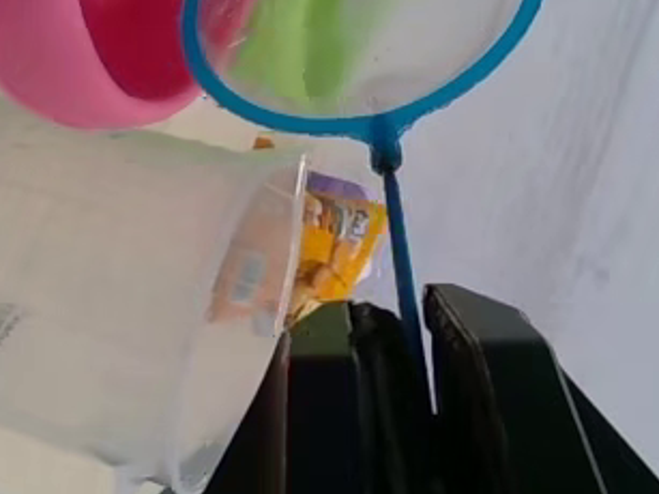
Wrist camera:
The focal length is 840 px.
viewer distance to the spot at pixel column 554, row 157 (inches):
31.5
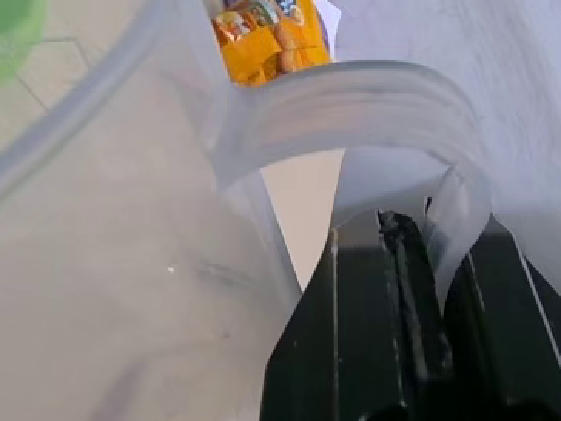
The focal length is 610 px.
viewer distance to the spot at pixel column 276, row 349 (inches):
2.4
